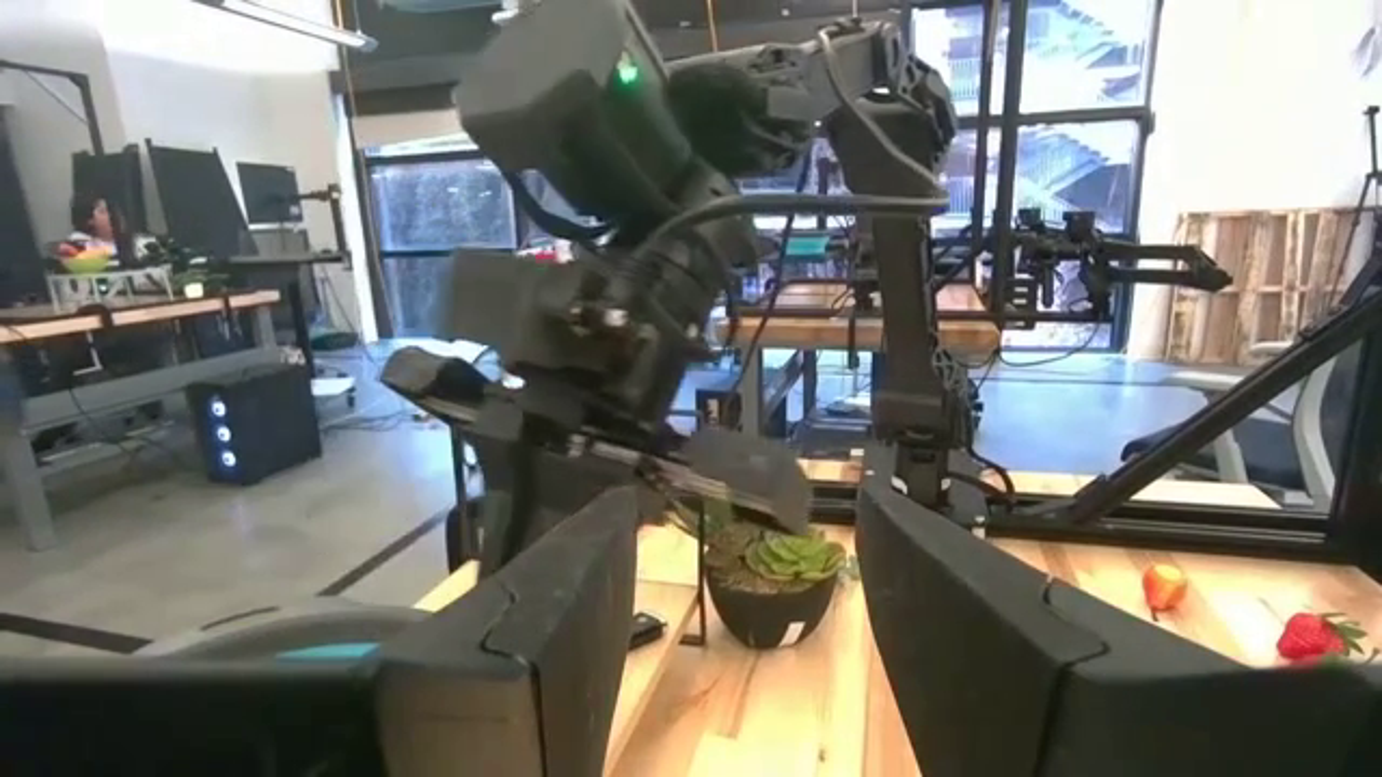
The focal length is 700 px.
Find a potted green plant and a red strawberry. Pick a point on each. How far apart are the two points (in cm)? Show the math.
Potted green plant: pixel (774, 570), depth ≈ 50.3 cm
Red strawberry: pixel (1318, 635), depth ≈ 46.6 cm
Offset across the image ≈ 36.5 cm
Depth offset = 50.3 - 46.6 = 3.7 cm
Straight-line distance = √(offset across the image² + depth offset²) = √(36.5² + 3.7²) = 36.7 cm
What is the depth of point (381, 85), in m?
4.808
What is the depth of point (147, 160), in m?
3.291
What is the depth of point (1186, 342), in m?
4.102
